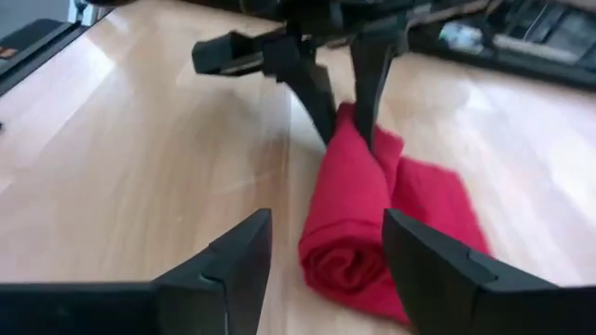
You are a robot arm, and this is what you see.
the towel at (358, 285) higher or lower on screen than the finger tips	lower
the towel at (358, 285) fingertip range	5 cm
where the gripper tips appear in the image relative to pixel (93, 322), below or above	above
